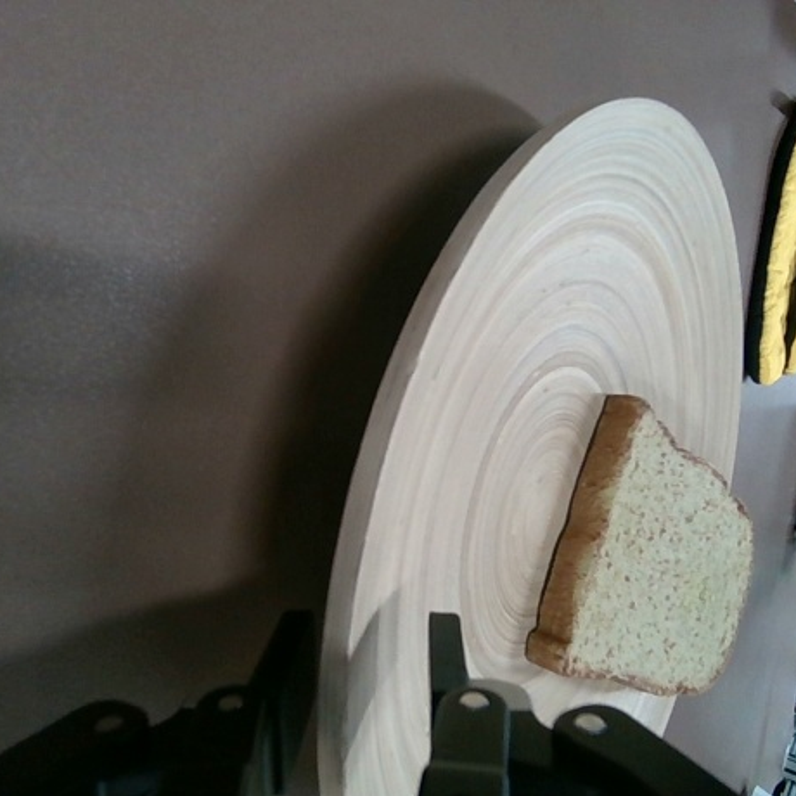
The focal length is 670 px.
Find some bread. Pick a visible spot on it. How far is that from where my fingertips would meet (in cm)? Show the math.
Where the fingertips would meet: at (370, 676), depth ≈ 16.4 cm
Bread: at (646, 584), depth ≈ 29.7 cm
Ahead = object depth - fingertip depth = 29.7 - 16.4 = 13.3 cm
Right of the fingertips ≈ 11.4 cm
Down from the fingertips ≈ 0.9 cm
Total distance = sqrt(ahead^2 + right^2 + down^2) = sqrt(13.3^2 + 11.4^2 + 0.9^2) = 17.5 cm
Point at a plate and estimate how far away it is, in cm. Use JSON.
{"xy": [585, 281], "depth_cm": 24.6}
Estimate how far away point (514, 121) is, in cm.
23.6
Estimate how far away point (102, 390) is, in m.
0.133
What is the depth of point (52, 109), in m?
0.118
